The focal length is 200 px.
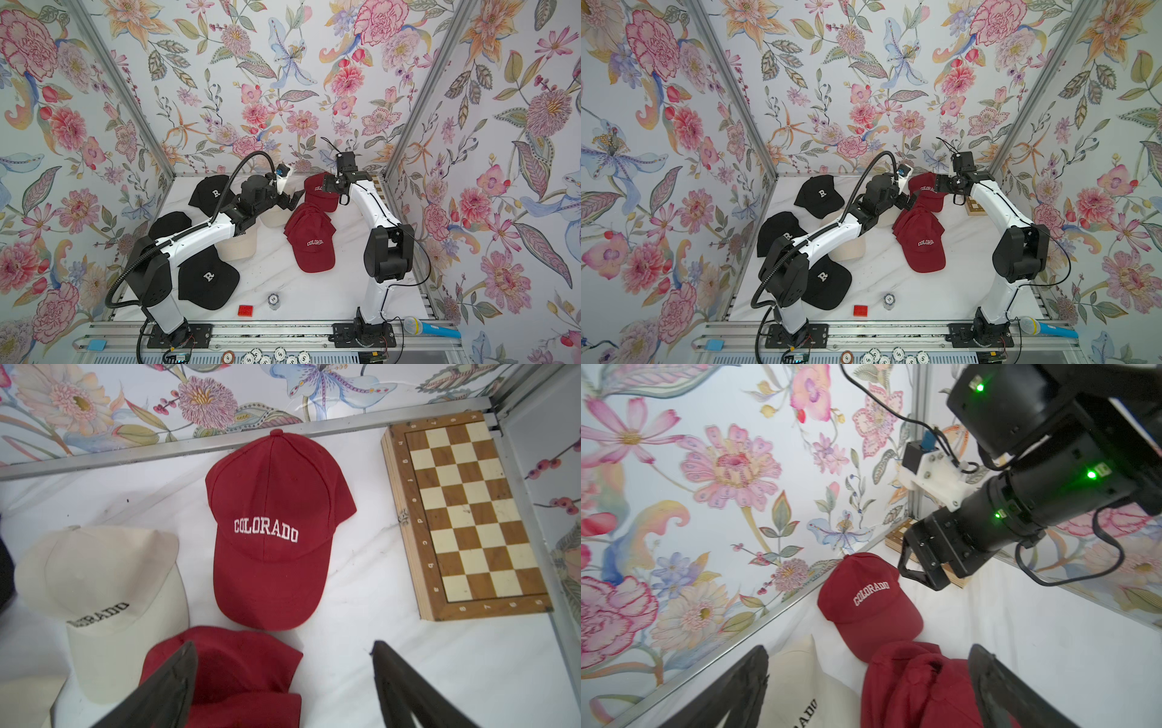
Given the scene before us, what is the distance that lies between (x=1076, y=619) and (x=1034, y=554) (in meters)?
0.179

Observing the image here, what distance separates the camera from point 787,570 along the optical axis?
1.648ft

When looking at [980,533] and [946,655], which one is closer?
[980,533]

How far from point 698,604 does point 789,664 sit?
0.244m

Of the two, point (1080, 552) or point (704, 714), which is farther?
point (1080, 552)

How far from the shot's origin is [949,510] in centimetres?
20.2

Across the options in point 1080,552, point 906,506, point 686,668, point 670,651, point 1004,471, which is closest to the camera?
point 1004,471

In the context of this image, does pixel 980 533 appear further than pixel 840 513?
No

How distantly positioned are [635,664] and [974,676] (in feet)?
1.790

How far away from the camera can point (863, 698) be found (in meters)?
0.270

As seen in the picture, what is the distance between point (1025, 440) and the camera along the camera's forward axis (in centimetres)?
12.9

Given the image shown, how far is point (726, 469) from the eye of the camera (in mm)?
351

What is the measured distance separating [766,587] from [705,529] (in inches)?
6.88

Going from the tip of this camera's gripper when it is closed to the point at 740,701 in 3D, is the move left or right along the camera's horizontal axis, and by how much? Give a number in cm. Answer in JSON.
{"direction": "left", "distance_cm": 5.0}

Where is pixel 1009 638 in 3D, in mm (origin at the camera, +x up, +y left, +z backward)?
(-169, -262, -380)

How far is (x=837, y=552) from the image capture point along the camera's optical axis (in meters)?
0.601

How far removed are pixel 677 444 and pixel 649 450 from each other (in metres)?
0.032

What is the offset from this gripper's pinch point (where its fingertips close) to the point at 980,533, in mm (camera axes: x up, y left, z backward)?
(57, -98, -85)

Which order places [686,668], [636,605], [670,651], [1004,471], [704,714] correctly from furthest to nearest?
[686,668], [670,651], [636,605], [1004,471], [704,714]

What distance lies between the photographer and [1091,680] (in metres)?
0.320

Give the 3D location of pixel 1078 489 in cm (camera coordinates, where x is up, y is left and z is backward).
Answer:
(2.9, -12.7, -12.3)

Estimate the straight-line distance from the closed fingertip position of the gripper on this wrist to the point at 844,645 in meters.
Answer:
0.337

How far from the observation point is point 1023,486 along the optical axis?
0.146 meters

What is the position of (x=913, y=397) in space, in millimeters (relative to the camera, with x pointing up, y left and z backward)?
(370, -125, -563)

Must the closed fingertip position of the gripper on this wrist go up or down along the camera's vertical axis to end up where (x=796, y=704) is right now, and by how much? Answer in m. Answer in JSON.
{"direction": "down", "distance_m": 0.148}

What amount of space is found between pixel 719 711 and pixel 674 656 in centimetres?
48.5

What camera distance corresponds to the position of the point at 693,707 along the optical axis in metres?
0.062
